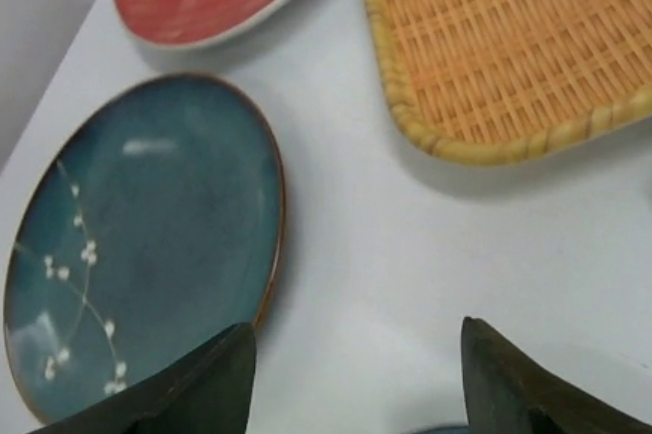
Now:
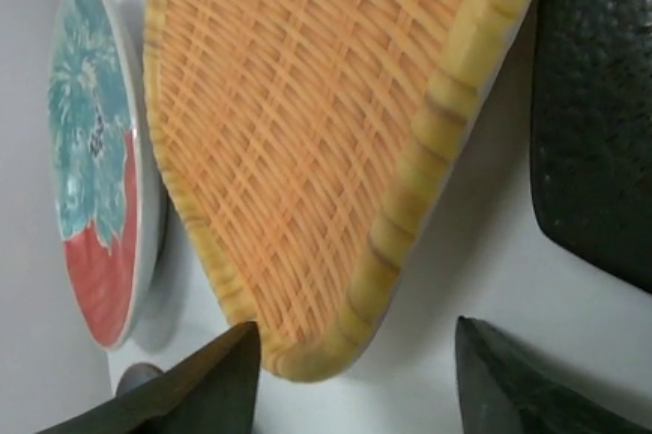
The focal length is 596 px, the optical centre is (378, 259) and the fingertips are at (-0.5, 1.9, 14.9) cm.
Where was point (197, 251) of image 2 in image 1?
[375, 37]
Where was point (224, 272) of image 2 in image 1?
[396, 66]
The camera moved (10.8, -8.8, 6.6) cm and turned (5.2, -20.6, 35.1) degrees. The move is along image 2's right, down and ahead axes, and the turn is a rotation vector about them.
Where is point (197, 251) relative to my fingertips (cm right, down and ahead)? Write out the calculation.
Match in image 1: (375, 37)
Lens distortion: small
With the camera's turn undone = (375, 37) rotated by (-5.2, 20.6, -35.1) degrees = (466, 67)
Disparity in x = 466 - 197 = 269 px
Pixels from centre = 466 - 378 = 88 px
Depth = (focal length * move right - pixels from centre * move ahead) / disparity = (596 * 10.8 - 88 * 6.6) / 269 = (6436.8 - 580.8) / 269 = 5856 / 269 = 21.8 cm
Right of the camera = (x - centre x) * depth / focal length = (197 - 378) * 21.8 / 596 = -6.6 cm
Down from the camera = (y - centre y) * depth / focal length = (251 - 259) * 21.8 / 596 = -0.3 cm
From the fingertips = (right, down, depth) - fingertips = (-6.6, -0.3, 21.8) - (-0.5, 1.9, 14.9) = (-6.1, -2.2, 6.9) cm
Is that point where the fingertips would close? no
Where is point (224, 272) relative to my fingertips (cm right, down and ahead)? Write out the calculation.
Match in image 1: (396, 66)
Lens distortion: small
With the camera's turn undone = (396, 66) rotated by (-5.2, 20.6, -35.1) degrees = (500, 75)
Disparity in x = 500 - 224 = 276 px
Pixels from centre = 500 - 378 = 122 px
Depth = (focal length * move right - pixels from centre * move ahead) / disparity = (596 * 10.8 - 122 * 6.6) / 276 = (6436.8 - 805.2) / 276 = 5631.6 / 276 = 20.4 cm
Right of the camera = (x - centre x) * depth / focal length = (224 - 378) * 20.4 / 596 = -5.3 cm
Down from the camera = (y - centre y) * depth / focal length = (272 - 259) * 20.4 / 596 = 0.4 cm
From the fingertips = (right, down, depth) - fingertips = (-5.3, 0.4, 20.4) - (-0.5, 1.9, 14.9) = (-4.8, -1.5, 5.5) cm
Is that point where the fingertips would close? no
